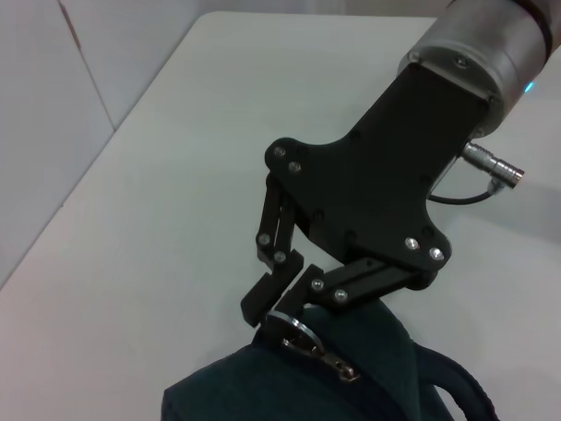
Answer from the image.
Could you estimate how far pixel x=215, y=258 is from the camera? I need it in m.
0.481 metres.
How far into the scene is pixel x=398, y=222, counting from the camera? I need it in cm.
21.6 centimetres.
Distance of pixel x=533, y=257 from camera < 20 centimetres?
No.
